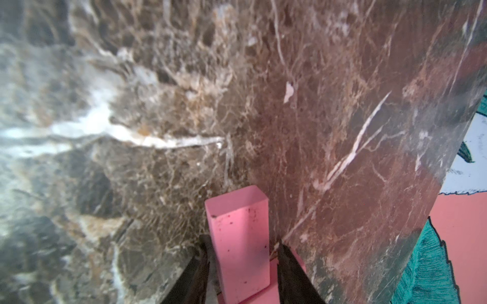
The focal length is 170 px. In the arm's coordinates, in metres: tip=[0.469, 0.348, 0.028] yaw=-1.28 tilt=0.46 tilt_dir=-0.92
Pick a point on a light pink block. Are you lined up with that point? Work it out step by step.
Light pink block: pixel (238, 237)
Where the gripper would land: (242, 253)
Gap right in the image ~ -0.008 m
Gap up in the image ~ 0.023 m
Image right, in the arm's axes = (cos(yaw), sin(yaw)) = (cos(-1.28), sin(-1.28)) = (0.287, -0.958)
Image up, in the arm's axes = (-sin(yaw), cos(yaw)) = (0.958, 0.287)
Move = gap right * image right + gap up * image up = -0.008 * (0.287, -0.958) + 0.023 * (0.958, 0.287) = (0.020, 0.014) m
Target = tip + move = (0.469, 0.348) + (0.020, 0.014) = (0.489, 0.362) m
Distance to move = sqrt(0.020**2 + 0.014**2) = 0.024 m
Lined up (within 0.02 m)? 0.024 >= 0.02, so no
